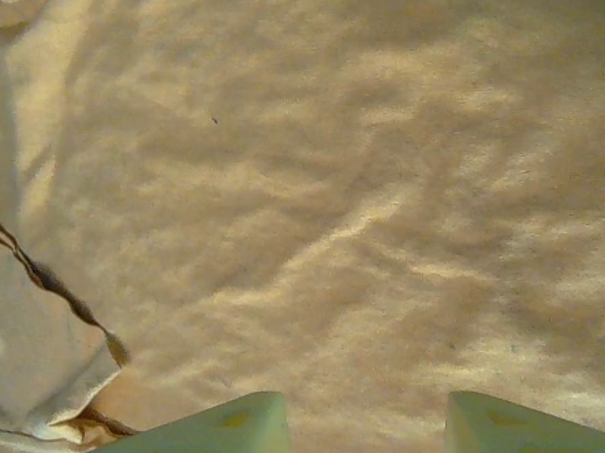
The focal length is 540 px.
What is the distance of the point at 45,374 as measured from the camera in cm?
33.9

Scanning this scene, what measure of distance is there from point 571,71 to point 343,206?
0.09 metres

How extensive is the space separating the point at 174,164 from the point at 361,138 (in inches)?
3.70

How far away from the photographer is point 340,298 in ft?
0.68

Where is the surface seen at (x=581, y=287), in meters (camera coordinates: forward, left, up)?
(0.156, -0.085, -0.019)

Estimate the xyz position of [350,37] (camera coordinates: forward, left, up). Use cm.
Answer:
(18.0, -1.6, 6.4)

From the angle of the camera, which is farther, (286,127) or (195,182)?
(195,182)

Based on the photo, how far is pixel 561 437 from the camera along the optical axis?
69 millimetres

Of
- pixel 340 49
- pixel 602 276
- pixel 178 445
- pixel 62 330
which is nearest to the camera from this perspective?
pixel 178 445

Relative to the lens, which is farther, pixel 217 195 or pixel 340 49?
pixel 217 195

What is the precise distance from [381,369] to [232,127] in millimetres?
112

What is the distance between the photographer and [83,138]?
0.893ft

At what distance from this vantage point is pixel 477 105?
0.529ft

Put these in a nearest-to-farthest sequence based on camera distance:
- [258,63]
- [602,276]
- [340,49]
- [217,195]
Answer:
1. [602,276]
2. [340,49]
3. [258,63]
4. [217,195]

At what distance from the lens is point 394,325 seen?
196 millimetres

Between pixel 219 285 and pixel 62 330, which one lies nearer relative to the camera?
pixel 219 285

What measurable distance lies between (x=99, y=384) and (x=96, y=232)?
0.08 m

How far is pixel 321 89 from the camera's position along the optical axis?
7.52 inches

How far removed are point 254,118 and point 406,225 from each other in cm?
7.4

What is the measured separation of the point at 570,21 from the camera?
0.14 meters

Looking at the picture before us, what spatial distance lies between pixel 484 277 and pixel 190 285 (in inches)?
5.43

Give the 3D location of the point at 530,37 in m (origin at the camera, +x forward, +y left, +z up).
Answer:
(0.148, -0.066, 0.055)

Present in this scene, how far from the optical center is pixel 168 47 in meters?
0.23
